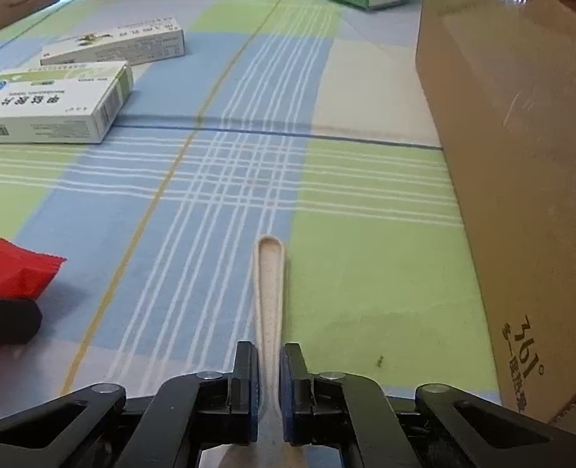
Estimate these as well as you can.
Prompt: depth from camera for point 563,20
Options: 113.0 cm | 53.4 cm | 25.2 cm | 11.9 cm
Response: 11.9 cm

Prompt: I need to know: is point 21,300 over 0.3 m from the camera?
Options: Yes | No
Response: No

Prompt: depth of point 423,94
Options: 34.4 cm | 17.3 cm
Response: 34.4 cm

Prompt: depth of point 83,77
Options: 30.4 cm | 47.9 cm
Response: 30.4 cm

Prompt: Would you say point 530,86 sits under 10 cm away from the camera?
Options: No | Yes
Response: No

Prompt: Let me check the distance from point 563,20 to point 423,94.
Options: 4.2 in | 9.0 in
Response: 9.0 in

